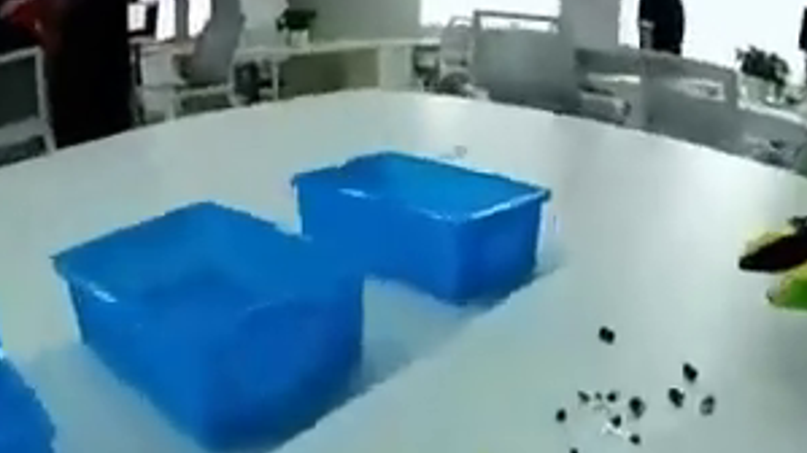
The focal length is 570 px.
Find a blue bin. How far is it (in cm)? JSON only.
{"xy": [443, 230], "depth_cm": 34.8}
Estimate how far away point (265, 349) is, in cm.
24.3
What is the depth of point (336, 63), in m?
4.12
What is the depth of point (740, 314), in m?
0.37
